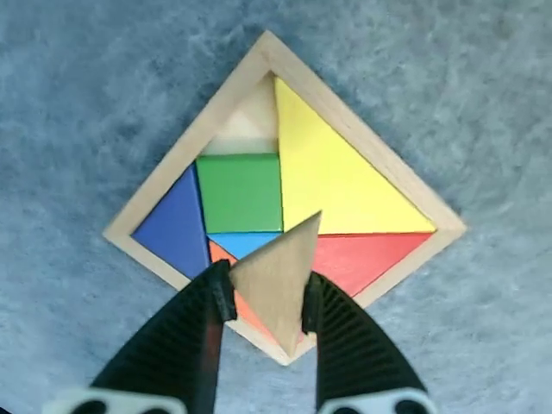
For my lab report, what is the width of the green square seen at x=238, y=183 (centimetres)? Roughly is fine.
3 cm

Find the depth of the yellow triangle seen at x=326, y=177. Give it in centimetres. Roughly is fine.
16 cm

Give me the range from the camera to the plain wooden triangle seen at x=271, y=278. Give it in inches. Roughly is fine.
5 in

